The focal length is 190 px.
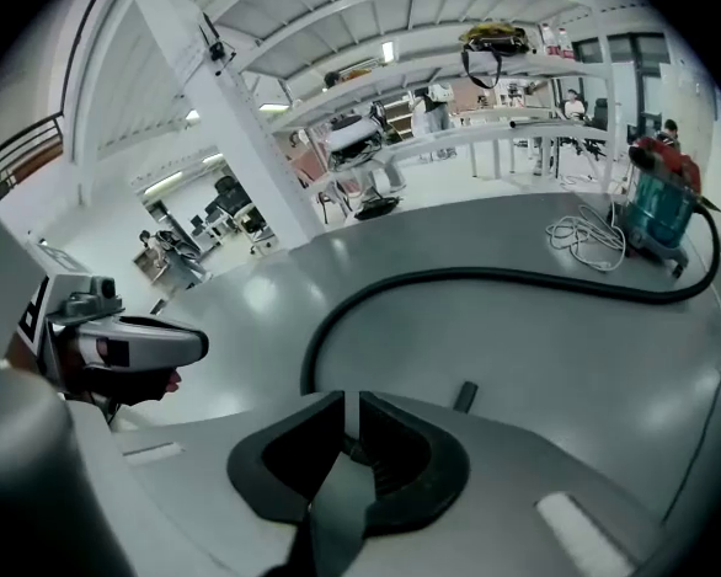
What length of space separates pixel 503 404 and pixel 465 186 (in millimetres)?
1621

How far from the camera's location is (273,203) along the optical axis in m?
0.99

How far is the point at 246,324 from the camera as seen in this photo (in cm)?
81.7

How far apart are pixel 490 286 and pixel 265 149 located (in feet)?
4.02

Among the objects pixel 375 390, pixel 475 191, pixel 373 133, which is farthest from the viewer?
pixel 475 191

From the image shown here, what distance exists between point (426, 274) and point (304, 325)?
1.540ft

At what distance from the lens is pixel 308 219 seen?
1146 millimetres

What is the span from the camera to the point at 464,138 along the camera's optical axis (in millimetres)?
710

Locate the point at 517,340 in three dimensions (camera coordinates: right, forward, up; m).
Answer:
(0.390, 0.376, -0.123)

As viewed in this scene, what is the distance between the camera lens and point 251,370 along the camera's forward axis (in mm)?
593

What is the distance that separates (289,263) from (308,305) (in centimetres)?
46.2

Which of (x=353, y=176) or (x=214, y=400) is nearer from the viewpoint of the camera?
(x=214, y=400)

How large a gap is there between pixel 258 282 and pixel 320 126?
1.34 meters

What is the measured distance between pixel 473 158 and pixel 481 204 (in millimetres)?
1646

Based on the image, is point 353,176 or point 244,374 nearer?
point 244,374

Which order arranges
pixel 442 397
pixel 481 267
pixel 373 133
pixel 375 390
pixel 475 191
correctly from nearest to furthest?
1. pixel 442 397
2. pixel 375 390
3. pixel 481 267
4. pixel 373 133
5. pixel 475 191

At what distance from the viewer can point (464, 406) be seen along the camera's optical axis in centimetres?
30.9

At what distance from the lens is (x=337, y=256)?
3.073 ft

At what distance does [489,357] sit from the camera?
38.1 cm

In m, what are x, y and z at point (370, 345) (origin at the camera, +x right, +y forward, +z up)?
(0.031, 0.523, -0.164)

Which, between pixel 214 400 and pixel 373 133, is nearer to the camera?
pixel 214 400

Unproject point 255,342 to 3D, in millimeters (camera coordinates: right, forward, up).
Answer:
(-442, 697, -226)

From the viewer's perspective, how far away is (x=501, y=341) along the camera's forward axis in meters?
0.39
